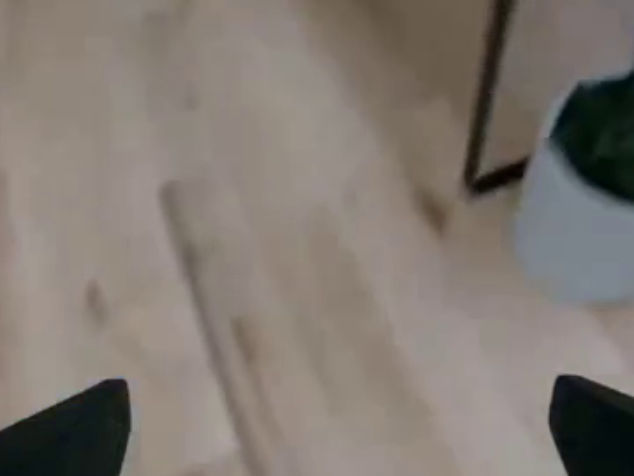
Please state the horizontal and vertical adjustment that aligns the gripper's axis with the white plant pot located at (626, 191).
11.1 centimetres right; 2.1 centimetres up
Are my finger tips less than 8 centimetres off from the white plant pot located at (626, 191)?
no
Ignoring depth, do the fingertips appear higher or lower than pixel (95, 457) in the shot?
higher
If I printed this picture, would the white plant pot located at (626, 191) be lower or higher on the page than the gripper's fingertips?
higher
